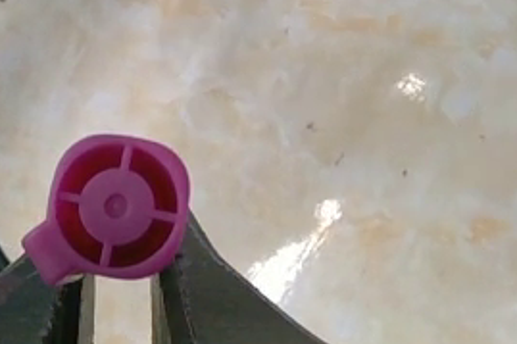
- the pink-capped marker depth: 0.092 metres
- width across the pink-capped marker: 0.017 metres
